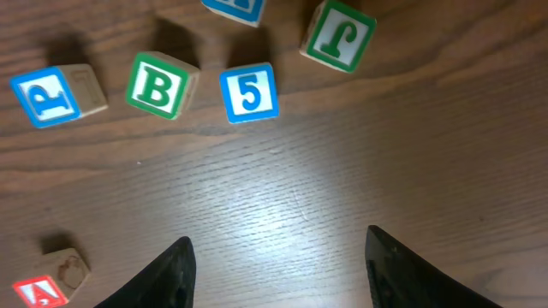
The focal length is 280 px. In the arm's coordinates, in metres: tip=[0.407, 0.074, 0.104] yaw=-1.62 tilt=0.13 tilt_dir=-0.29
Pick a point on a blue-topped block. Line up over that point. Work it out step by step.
Blue-topped block: pixel (248, 82)
Going straight down, the gripper lands at: (267, 154)
Offset right in the image ≈ -0.011 m
Offset up in the image ≈ 0.053 m
Image right, in the arm's axes = (cos(yaw), sin(yaw)) = (cos(-1.62), sin(-1.62)) = (-0.049, -0.999)
Image up, in the arm's axes = (-sin(yaw), cos(yaw)) = (0.999, -0.049)
Move = offset right × image right + offset up × image up = -0.011 × (-0.049, -0.999) + 0.053 × (0.999, -0.049) = (0.053, 0.008) m
New position = tip + move = (0.407, 0.074) + (0.053, 0.008) = (0.460, 0.082) m
Distance to move = √(0.053² + 0.008²) = 0.054 m
Lined up to begin with (within 0.02 m)? 0.054 ≥ 0.02, so no
